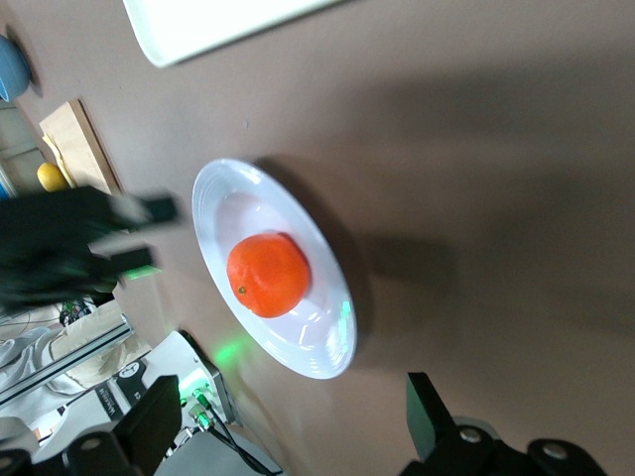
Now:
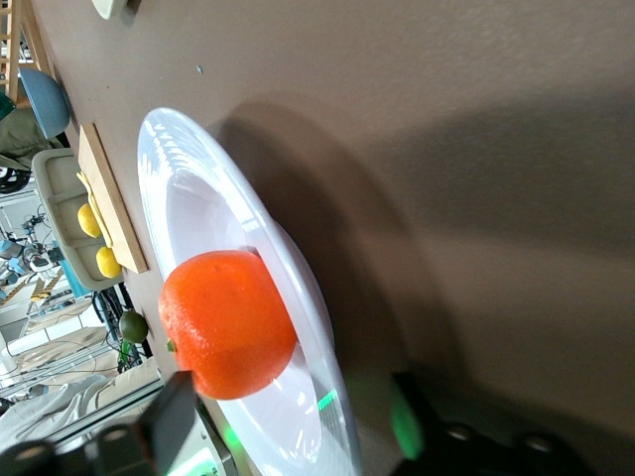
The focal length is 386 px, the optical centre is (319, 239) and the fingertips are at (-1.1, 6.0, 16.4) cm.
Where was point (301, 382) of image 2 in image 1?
[312, 308]
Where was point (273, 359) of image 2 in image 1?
[296, 296]
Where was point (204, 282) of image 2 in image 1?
[262, 255]
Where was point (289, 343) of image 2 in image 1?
[308, 287]
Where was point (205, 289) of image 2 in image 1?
[263, 258]
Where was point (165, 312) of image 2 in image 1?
[237, 271]
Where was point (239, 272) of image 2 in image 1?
[280, 249]
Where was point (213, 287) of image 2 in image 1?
[267, 257]
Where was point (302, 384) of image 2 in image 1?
[313, 308]
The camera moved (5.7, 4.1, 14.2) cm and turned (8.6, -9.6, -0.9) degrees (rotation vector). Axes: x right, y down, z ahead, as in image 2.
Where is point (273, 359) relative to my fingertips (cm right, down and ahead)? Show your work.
In image 1: (296, 296)
Lens distortion: small
Without the rotation = (296, 296) rotated by (-8.6, 9.6, 0.9) degrees = (360, 358)
Shift in x = 360 - 273 = 87 px
Pixels from centre = 360 - 319 = 41 px
Depth = (focal length * move right - pixels from centre * move ahead) / shift = (386 * 5.7 - 41 * 14.2) / 87 = (2200.2 - 582.2) / 87 = 1618 / 87 = 18.6 cm
Right of the camera = (x - centre x) * depth / focal length = (273 - 319) * 18.6 / 386 = -2.2 cm
Down from the camera = (y - centre y) * depth / focal length = (359 - 239) * 18.6 / 386 = 5.8 cm
Offset = (right, down, depth) - fingertips = (-2.2, 5.8, 18.6) - (-1.1, 6.0, 16.4) = (-1.1, -0.2, 2.2) cm
Would the fingertips close on that exact spot? no
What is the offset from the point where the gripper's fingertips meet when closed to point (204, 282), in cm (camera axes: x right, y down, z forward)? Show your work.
In image 1: (262, 255)
Lens distortion: small
Without the rotation = (262, 255) rotated by (-8.6, 9.6, 0.9) degrees = (326, 313)
Shift in x = 326 - 204 = 122 px
Pixels from centre = 326 - 319 = 7 px
Depth = (focal length * move right - pixels from centre * move ahead) / shift = (386 * 5.7 - 7 * 14.2) / 122 = (2200.2 - 99.4) / 122 = 2100.8 / 122 = 17.2 cm
Right of the camera = (x - centre x) * depth / focal length = (204 - 319) * 17.2 / 386 = -5.1 cm
Down from the camera = (y - centre y) * depth / focal length = (282 - 239) * 17.2 / 386 = 1.9 cm
Offset = (right, down, depth) - fingertips = (-5.1, 1.9, 17.2) - (-1.1, 6.0, 16.4) = (-4.0, -4.1, 0.8) cm
Would the fingertips close on that exact spot? no
